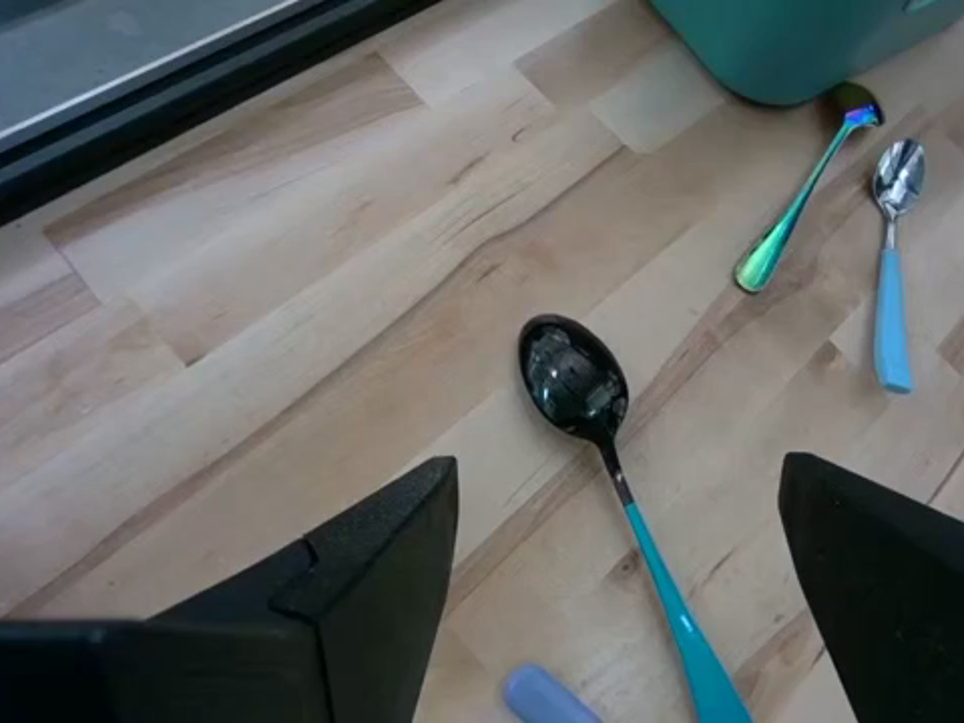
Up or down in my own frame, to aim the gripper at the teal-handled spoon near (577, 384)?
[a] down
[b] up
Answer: a
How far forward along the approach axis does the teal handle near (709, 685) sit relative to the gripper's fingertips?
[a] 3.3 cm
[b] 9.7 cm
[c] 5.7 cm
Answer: b
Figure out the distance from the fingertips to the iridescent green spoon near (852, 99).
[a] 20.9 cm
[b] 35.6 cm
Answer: b
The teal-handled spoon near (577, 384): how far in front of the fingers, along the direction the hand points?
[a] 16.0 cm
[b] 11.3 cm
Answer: a
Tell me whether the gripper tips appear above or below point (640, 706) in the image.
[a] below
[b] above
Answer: b
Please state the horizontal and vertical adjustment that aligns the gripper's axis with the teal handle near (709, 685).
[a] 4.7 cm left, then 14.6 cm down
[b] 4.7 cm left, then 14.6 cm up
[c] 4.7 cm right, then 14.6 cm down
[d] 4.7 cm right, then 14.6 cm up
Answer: c
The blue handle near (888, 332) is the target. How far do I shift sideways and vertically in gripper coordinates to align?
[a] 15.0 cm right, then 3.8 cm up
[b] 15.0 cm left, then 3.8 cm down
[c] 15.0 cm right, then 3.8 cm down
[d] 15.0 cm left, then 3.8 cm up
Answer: c
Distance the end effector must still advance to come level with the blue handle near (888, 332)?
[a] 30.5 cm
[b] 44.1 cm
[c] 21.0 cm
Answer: c
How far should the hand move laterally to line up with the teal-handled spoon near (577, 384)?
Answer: 0.4 cm left
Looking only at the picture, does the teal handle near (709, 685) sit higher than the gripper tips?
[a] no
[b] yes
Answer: a
